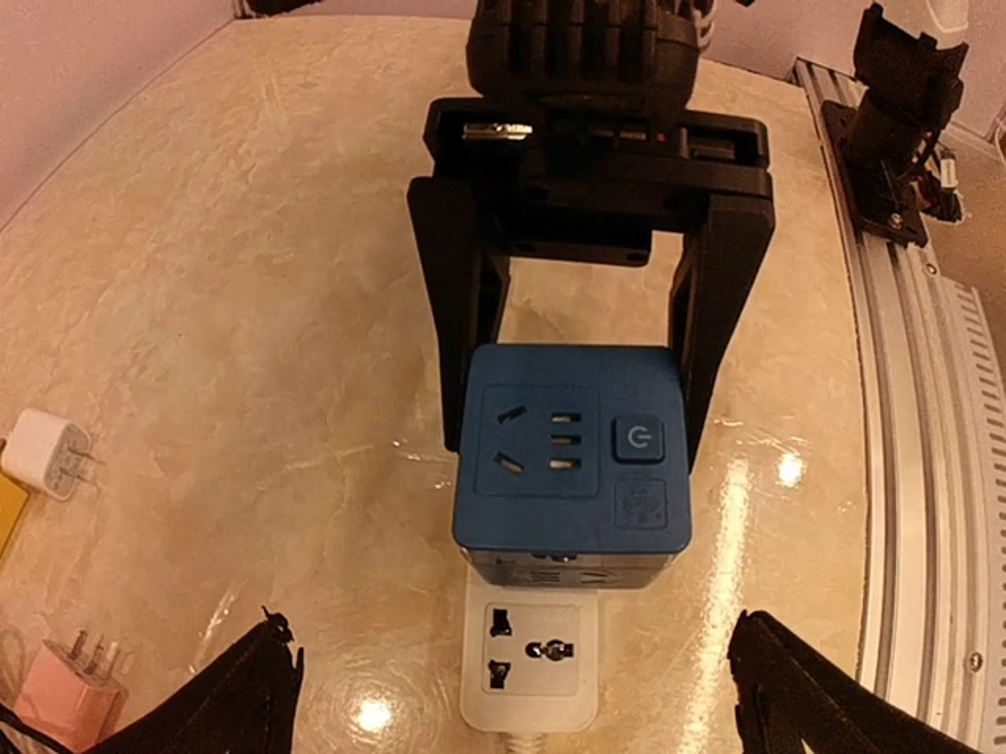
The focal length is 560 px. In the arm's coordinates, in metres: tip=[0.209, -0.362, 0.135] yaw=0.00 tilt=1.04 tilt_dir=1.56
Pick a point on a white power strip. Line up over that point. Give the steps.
White power strip: pixel (535, 651)
Spot straight below the gripper: (508, 676)
Offset right in the image ≈ 0.009 m
Offset up in the image ≈ 0.009 m
Image right, in the arm's axes = (cos(yaw), sin(yaw)) = (cos(0.00), sin(0.00)) = (1.000, 0.000)
Image up, in the arm's axes = (-sin(yaw), cos(yaw)) = (0.000, 1.000)
Move = offset right · image right + offset up · image up = 0.009 · (1.000, 0.000) + 0.009 · (0.000, 1.000) = (0.009, 0.009) m
Target = tip + move = (0.209, -0.362) + (0.009, 0.009) = (0.218, -0.353) m
Length of the move = √(0.009² + 0.009²) = 0.013 m
Lined up before moving (within 0.02 m)? 0.013 < 0.02, so yes
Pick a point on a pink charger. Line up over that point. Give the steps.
Pink charger: pixel (71, 668)
Spot straight below the gripper: (508, 676)
Offset right in the image ≈ -0.195 m
Offset up in the image ≈ -0.020 m
Image right, in the arm's axes = (cos(yaw), sin(yaw)) = (cos(0.00), sin(0.00)) = (1.000, 0.000)
Image up, in the arm's axes = (-sin(yaw), cos(yaw)) = (0.000, 1.000)
Move = offset right · image right + offset up · image up = -0.195 · (1.000, 0.000) + (-0.020) · (0.000, 1.000) = (-0.195, -0.020) m
Target = tip + move = (0.209, -0.362) + (-0.195, -0.020) = (0.014, -0.382) m
Length of the move = √((-0.195)² + (-0.020)²) = 0.196 m
Lined up before moving (within 0.02 m)? 0.196 ≥ 0.02, so no
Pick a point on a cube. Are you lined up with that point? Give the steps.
Cube: pixel (574, 448)
Spot straight below the gripper: (508, 676)
Offset right in the image ≈ 0.017 m
Offset up in the image ≈ 0.051 m
Image right, in the arm's axes = (cos(yaw), sin(yaw)) = (cos(0.00), sin(0.00)) = (1.000, 0.000)
Image up, in the arm's axes = (-sin(yaw), cos(yaw)) = (0.000, 1.000)
Move = offset right · image right + offset up · image up = 0.017 · (1.000, 0.000) + 0.051 · (0.000, 1.000) = (0.017, 0.051) m
Target = tip + move = (0.209, -0.362) + (0.017, 0.051) = (0.226, -0.311) m
Length of the move = √(0.017² + 0.051²) = 0.054 m
Lined up (within 0.02 m)? 0.054 ≥ 0.02, so no
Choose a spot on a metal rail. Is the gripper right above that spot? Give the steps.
Metal rail: pixel (928, 473)
Spot straight below the gripper: (508, 676)
Offset right in the image ≈ 0.237 m
Offset up in the image ≈ 0.077 m
Image right, in the arm's axes = (cos(yaw), sin(yaw)) = (cos(0.00), sin(0.00)) = (1.000, 0.000)
Image up, in the arm's axes = (-sin(yaw), cos(yaw)) = (0.000, 1.000)
Move = offset right · image right + offset up · image up = 0.237 · (1.000, 0.000) + 0.077 · (0.000, 1.000) = (0.237, 0.077) m
Target = tip + move = (0.209, -0.362) + (0.237, 0.077) = (0.446, -0.285) m
Length of the move = √(0.237² + 0.077²) = 0.249 m
Lined up (within 0.02 m)? 0.249 ≥ 0.02, so no
